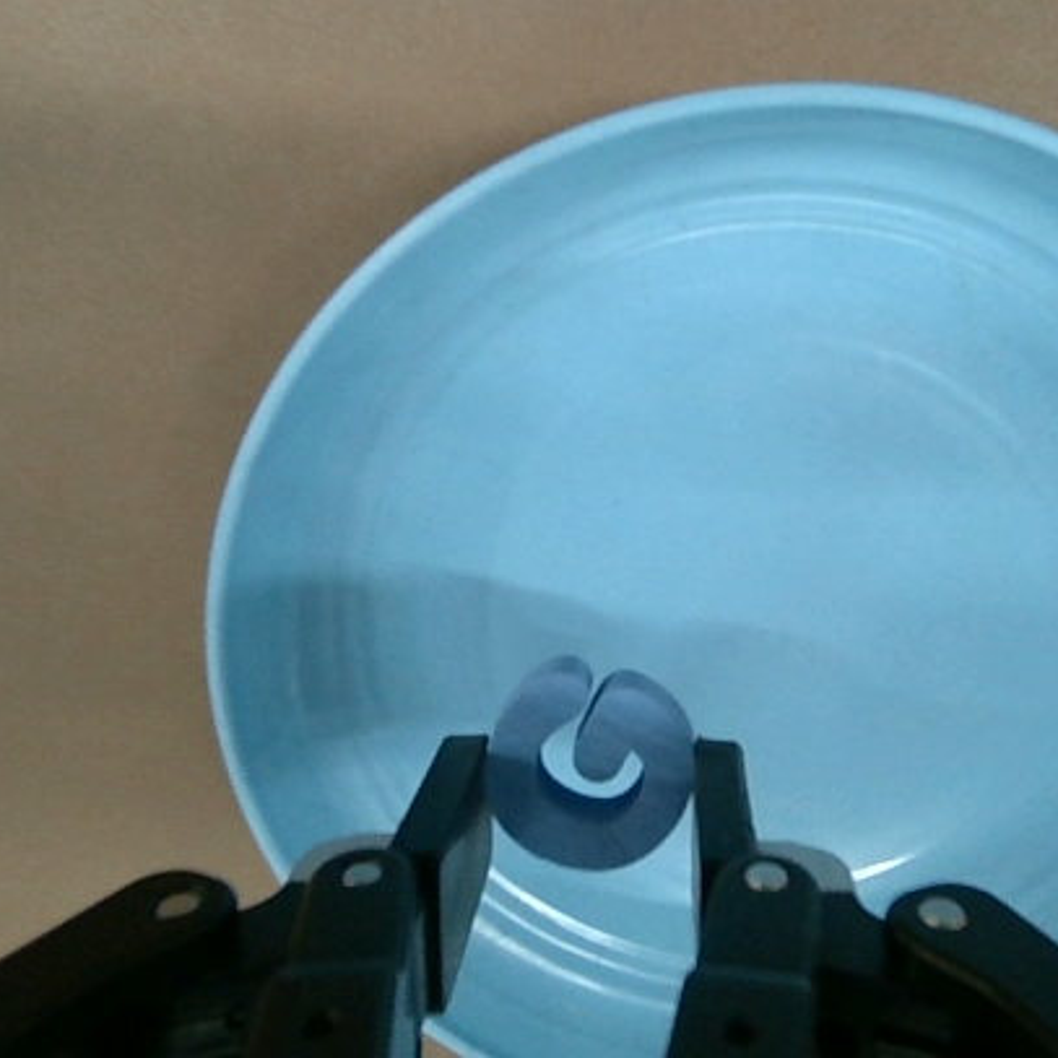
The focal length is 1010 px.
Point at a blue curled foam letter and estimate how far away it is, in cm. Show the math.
Location: (567, 825)
Opposite edges: (492, 743), (690, 789)
Apparent size = √((690 - 492)² + (789 - 743)²) = 203 px
Physical size ≈ 3.0 cm
Distance from the camera = focal length × physical size / apparent size = 1010 × 3.0 / 203 = 14.9 cm
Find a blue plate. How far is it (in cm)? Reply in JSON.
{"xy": [856, 414], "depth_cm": 17.9}
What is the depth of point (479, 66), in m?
0.168
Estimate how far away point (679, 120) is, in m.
0.144
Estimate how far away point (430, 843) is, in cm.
12.7
